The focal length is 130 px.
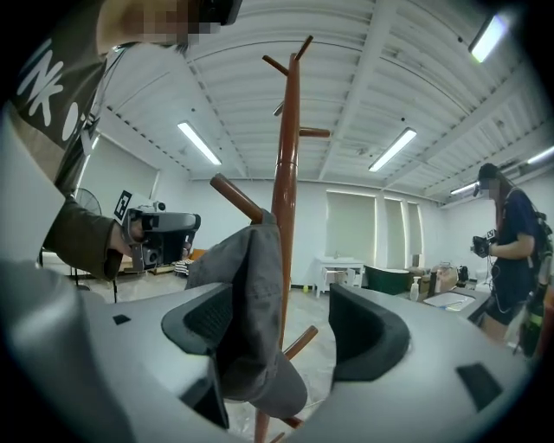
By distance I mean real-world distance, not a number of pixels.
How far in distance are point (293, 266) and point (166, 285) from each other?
9.357 feet

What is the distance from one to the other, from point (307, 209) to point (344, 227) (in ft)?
3.548

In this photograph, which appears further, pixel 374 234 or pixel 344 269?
pixel 374 234

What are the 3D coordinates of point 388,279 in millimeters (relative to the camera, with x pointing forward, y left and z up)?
(2180, -2376, -1266)

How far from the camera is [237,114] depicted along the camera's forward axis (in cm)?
165.5

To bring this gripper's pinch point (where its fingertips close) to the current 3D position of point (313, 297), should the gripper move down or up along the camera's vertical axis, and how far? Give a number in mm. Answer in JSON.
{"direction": "down", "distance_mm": 1555}

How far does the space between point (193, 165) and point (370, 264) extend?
5.641m

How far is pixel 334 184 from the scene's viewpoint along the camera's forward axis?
3.366 meters

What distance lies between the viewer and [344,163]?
8.698 ft

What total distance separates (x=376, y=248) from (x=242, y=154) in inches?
163.61

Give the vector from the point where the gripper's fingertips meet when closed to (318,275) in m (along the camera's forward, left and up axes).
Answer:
(2.665, -0.922, -1.204)

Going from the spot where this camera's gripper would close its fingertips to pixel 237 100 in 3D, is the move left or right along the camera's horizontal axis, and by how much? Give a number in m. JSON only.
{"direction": "left", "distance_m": 0.554}

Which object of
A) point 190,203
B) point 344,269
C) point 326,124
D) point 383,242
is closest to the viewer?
point 326,124

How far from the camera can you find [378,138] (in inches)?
67.55

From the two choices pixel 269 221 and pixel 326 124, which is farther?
pixel 326 124

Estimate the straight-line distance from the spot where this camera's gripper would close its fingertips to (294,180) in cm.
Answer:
13.7

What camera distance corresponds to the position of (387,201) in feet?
10.655

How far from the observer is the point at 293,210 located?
0.176m

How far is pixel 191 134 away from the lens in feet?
5.115

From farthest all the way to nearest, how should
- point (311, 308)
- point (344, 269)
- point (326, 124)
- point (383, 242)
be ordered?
1. point (383, 242)
2. point (344, 269)
3. point (311, 308)
4. point (326, 124)

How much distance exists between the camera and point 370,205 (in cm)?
324.2

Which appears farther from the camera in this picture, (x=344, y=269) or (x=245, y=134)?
(x=344, y=269)

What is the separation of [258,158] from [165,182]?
8.451ft

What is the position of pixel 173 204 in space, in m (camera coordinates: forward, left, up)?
(3.122, 2.952, 0.445)

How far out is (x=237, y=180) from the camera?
3557mm

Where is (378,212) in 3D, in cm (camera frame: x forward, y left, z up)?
(318.6, -287.3, 22.6)

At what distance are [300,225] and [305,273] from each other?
3.963ft
